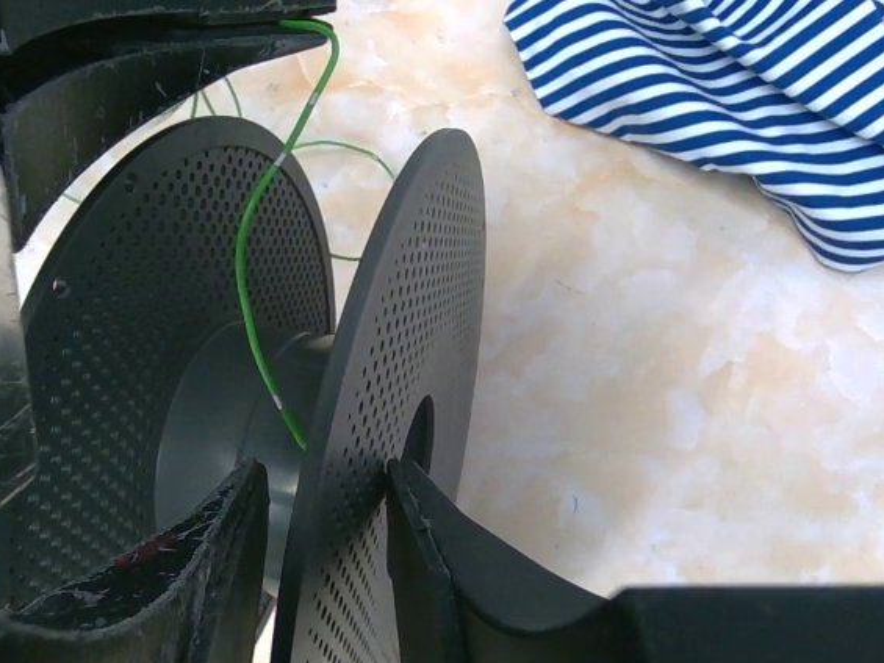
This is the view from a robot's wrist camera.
**Is the striped cloth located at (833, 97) right of the gripper or left of it?
(A) left
(B) right**
(B) right

**How far does the hand need to go straight ahead to be even with the striped cloth?
(A) 75 mm
(B) 159 mm**
(B) 159 mm

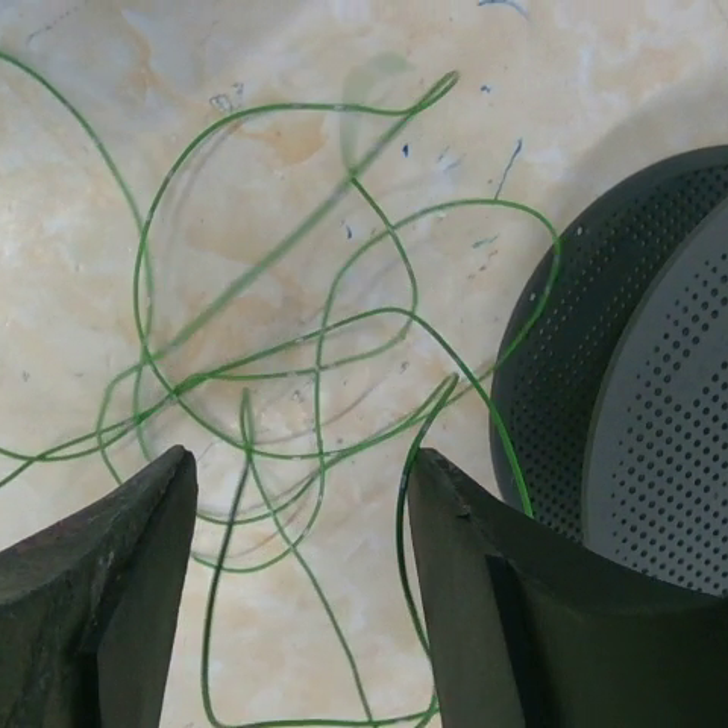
**Is the perforated dark round spool located at (631, 228) right of the gripper or left of it?
(A) right
(B) left**
(A) right

**How far does the hand need to go straight ahead to be even with the perforated dark round spool located at (631, 228)?
(A) 234 mm
(B) 454 mm
(C) 121 mm**
(C) 121 mm

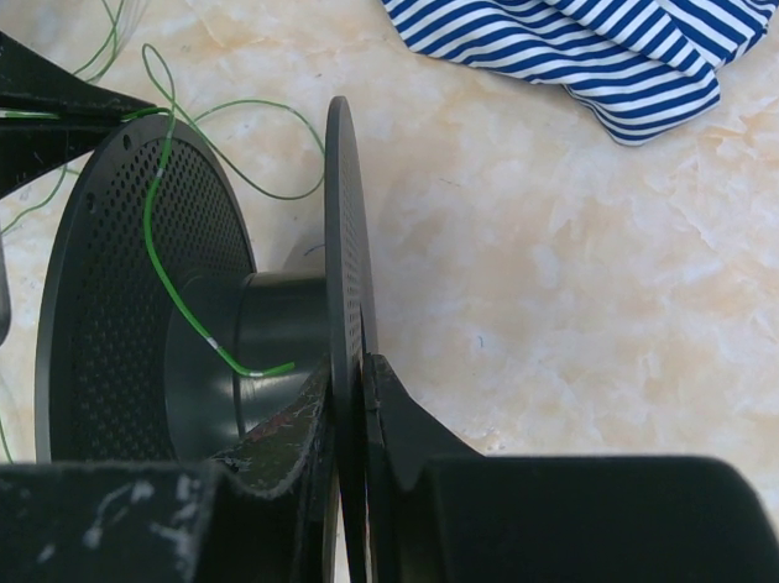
**Is the striped cloth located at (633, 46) right of the gripper or left of it?
(A) left
(B) right**
(B) right

**How far does the hand need to go straight ahead to be even with the striped cloth?
(A) 121 mm
(B) 197 mm**
(B) 197 mm

